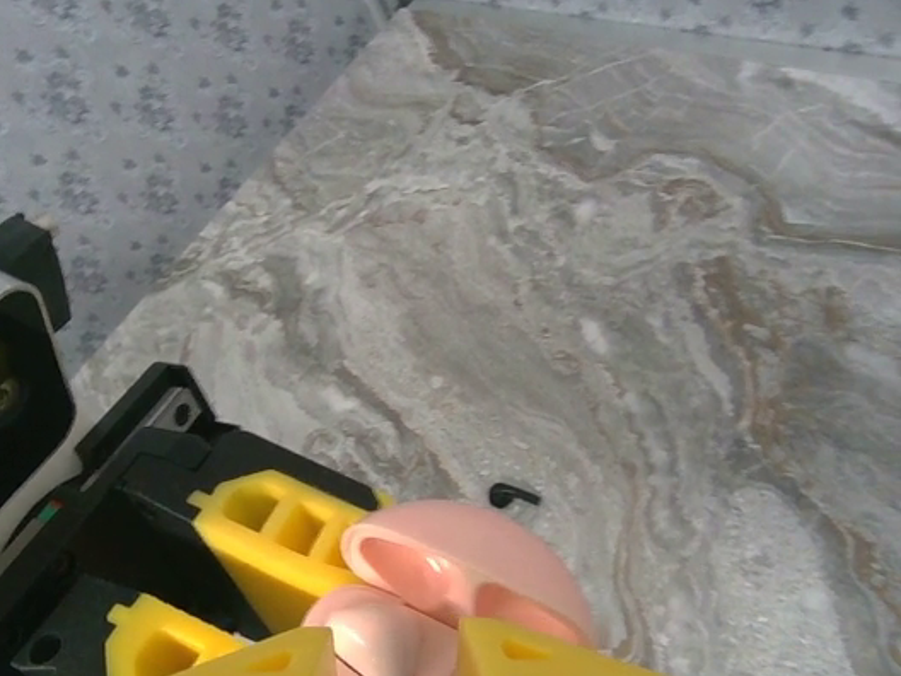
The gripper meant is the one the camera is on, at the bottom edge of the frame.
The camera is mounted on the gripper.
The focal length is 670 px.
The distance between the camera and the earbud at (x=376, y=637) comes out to 114 mm.
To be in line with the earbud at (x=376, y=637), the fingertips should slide 3 mm to the left.
